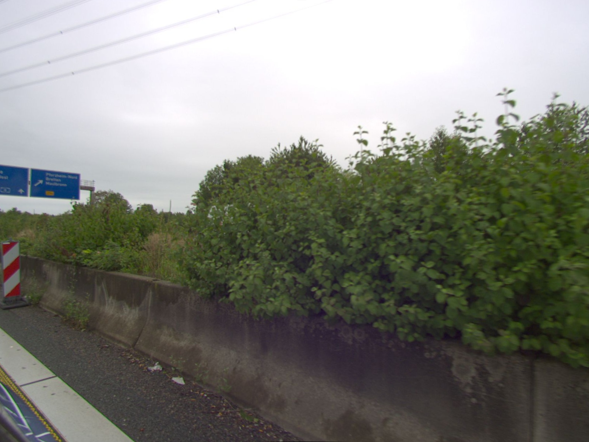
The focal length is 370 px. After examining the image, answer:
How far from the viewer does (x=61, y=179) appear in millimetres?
59544

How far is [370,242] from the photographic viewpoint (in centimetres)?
258

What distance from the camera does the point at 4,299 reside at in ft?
24.8

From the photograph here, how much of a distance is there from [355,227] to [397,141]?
67 centimetres

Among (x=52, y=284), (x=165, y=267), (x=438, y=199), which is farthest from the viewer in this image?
(x=52, y=284)

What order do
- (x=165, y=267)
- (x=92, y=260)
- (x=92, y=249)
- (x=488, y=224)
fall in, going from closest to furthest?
(x=488, y=224) < (x=165, y=267) < (x=92, y=260) < (x=92, y=249)

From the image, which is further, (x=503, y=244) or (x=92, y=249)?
(x=92, y=249)

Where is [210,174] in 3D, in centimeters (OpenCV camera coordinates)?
(-1204, -661, 5348)

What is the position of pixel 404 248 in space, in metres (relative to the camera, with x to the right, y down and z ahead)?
(0.73, 0.17, 2.41)

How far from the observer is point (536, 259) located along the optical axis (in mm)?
1791

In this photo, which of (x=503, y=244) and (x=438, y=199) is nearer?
(x=503, y=244)

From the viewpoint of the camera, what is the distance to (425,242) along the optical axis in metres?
2.27

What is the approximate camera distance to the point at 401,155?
2886 mm

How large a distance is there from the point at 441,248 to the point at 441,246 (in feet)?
0.05

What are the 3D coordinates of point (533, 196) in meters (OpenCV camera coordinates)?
(1.34, -0.13, 2.03)

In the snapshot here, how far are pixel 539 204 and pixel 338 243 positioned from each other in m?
1.42

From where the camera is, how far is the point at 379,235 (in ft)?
7.72

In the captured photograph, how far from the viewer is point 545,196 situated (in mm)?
2103

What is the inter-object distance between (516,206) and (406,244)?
0.67m

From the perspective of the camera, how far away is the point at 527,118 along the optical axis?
6.79ft

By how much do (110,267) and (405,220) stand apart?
4662 millimetres

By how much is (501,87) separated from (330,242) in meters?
1.35

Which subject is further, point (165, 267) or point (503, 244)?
point (165, 267)
